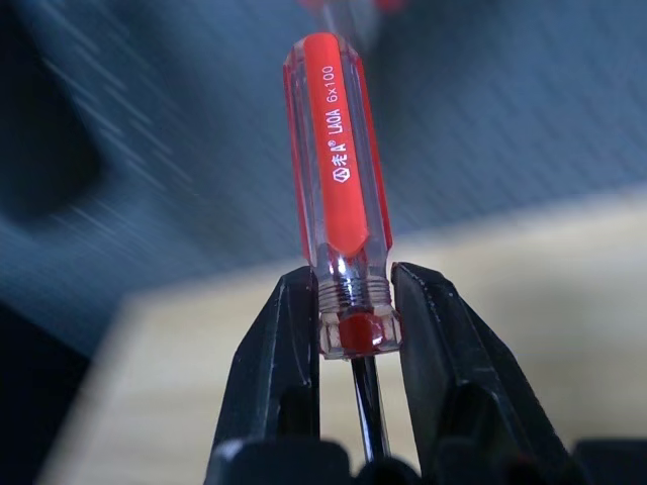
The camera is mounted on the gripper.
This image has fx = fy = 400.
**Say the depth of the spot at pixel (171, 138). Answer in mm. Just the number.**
272

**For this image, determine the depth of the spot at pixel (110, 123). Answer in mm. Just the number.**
267

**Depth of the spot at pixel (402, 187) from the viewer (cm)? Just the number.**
28.6

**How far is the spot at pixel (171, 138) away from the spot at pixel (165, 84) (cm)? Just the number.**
4.0

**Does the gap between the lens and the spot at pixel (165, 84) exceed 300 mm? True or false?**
False.

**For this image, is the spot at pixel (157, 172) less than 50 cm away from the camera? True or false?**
True.

